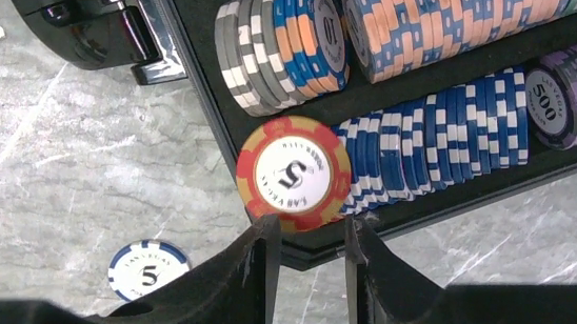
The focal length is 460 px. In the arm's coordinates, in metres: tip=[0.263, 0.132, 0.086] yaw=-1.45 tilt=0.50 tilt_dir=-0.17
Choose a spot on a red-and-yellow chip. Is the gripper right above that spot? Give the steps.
Red-and-yellow chip: at (293, 168)
Spot straight below the gripper: (310, 215)
Error right in the picture ~ -0.005 m
Error up in the picture ~ 0.016 m
Picture right, in the arm's axes = (cos(yaw), sin(yaw)) = (cos(-1.45), sin(-1.45)) = (0.121, -0.993)
Picture up, in the arm's axes = (-sin(yaw), cos(yaw)) = (0.993, 0.121)
Move = error right * picture right + error up * picture up = -0.005 * (0.121, -0.993) + 0.016 * (0.993, 0.121) = (0.015, 0.007) m
Target = tip + move = (0.263, 0.132) + (0.015, 0.007) = (0.278, 0.139) m
Length of the move = sqrt(0.015**2 + 0.007**2) = 0.017 m
Lined up (within 0.02 m)? 0.017 < 0.02, so yes
